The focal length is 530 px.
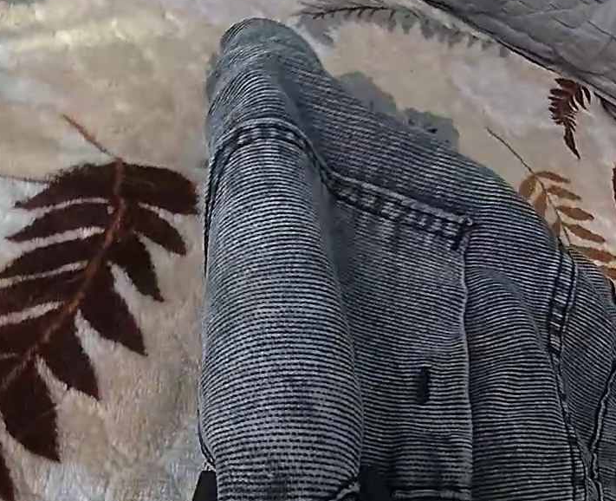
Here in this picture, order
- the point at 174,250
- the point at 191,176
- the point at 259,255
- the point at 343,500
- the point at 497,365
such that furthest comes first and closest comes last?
the point at 191,176 > the point at 174,250 > the point at 497,365 > the point at 259,255 > the point at 343,500

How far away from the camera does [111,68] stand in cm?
21.8

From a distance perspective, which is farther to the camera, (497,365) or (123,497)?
(497,365)

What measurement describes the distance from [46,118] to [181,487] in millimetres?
144

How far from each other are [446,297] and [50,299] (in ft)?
0.377

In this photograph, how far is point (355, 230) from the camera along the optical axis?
145mm

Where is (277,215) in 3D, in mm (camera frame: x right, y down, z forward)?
(-7, -8, 126)

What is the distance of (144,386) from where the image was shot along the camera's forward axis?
0.465ft

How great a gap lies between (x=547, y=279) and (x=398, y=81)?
19.3 cm

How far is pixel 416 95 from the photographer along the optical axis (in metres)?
0.319

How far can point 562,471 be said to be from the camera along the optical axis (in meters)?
0.131

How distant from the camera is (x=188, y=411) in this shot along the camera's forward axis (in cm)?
14.3

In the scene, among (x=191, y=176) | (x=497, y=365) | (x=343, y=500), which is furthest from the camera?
(x=191, y=176)

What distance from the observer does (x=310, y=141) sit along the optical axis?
0.488 ft

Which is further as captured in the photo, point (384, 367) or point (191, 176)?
point (191, 176)

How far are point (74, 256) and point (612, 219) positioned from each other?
370 millimetres

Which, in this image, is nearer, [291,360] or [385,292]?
[291,360]

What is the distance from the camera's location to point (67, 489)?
0.115 m

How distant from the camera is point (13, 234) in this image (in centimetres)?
15.0

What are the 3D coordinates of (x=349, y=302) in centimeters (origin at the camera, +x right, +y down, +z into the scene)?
(1.0, 1.3, 13.3)

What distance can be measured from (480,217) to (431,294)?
0.117 feet

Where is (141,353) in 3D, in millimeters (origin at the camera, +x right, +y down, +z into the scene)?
(-48, 29, 147)
